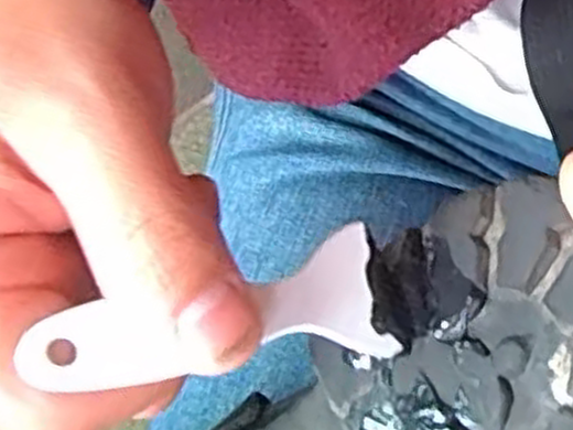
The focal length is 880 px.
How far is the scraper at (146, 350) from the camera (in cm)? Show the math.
Edge pixels: (21, 380), (368, 277)
Actual size: about 6.9 cm
Size in the image = sqrt((368 - 21)^2 + (380 - 277)^2) = 362 px
Distance from the camera = focal length * actual size / size in the image = 880 * 6.9 / 362 = 16.8 cm
